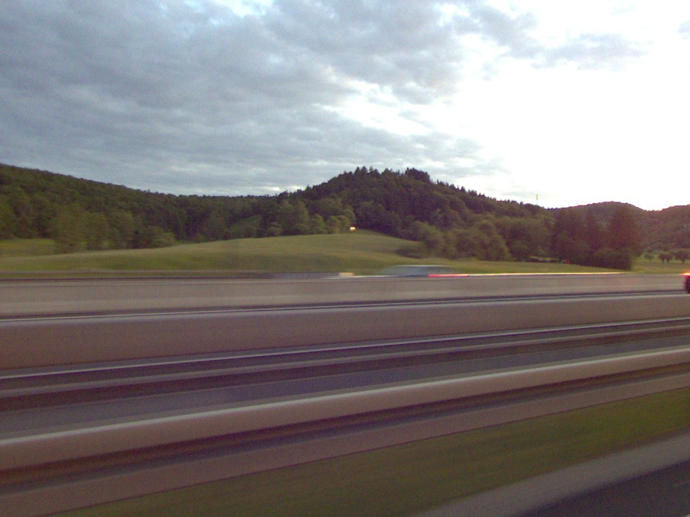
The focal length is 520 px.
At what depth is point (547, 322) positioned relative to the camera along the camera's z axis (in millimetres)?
3609

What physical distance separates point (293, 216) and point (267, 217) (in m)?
0.29

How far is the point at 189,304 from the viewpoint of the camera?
1767 cm

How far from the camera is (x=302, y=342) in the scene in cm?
282

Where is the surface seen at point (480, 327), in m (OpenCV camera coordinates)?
(0.90, 0.44, 3.40)

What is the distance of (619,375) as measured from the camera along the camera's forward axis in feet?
12.5

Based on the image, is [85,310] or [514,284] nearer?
[85,310]

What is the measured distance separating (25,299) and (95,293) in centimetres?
175

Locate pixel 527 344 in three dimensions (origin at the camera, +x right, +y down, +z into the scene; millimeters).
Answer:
(2673, 1214, 7416)

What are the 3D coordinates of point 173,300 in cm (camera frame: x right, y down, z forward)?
(-557, 132, 1753)

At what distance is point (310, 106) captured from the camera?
5145 mm

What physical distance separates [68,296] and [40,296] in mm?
694

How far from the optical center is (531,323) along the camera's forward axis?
3.60 m

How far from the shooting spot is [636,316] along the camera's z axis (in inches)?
163

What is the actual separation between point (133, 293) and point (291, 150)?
13.5 metres

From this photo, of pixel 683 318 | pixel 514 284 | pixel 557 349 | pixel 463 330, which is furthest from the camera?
pixel 514 284

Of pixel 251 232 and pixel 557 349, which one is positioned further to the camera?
pixel 557 349

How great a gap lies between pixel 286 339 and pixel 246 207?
9.45 feet

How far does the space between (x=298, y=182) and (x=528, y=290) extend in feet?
70.2

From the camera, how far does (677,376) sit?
13.3 feet

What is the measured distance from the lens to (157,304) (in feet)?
56.6

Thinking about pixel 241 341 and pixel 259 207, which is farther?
pixel 259 207

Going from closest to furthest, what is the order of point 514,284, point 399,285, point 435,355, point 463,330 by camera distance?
point 463,330
point 435,355
point 399,285
point 514,284
